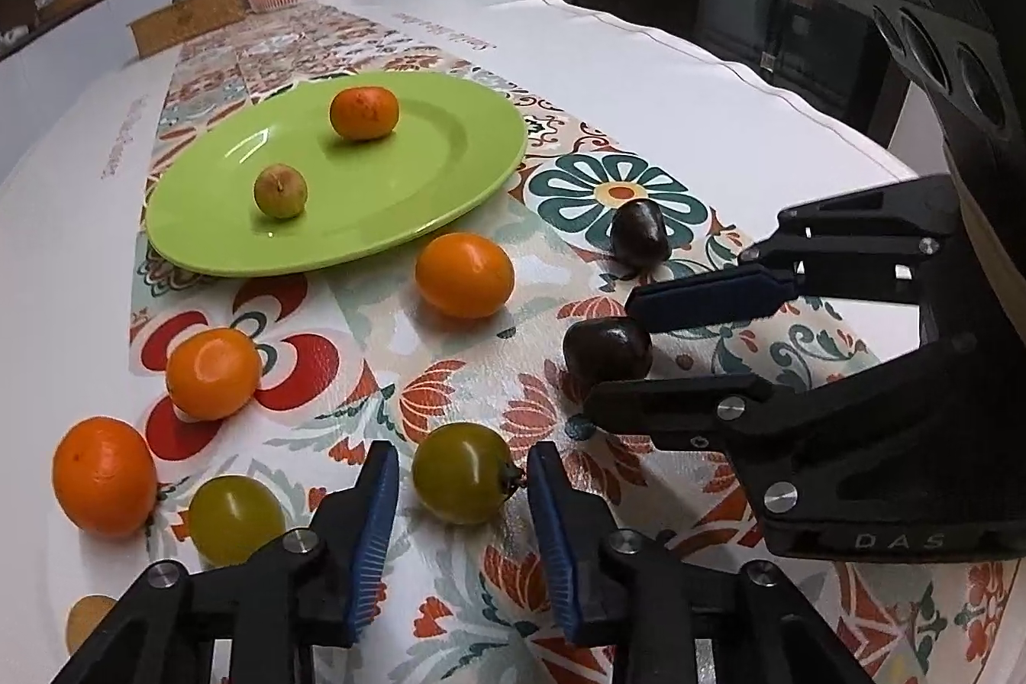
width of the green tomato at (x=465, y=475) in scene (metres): 0.027
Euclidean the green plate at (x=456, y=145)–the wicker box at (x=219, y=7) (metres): 0.906
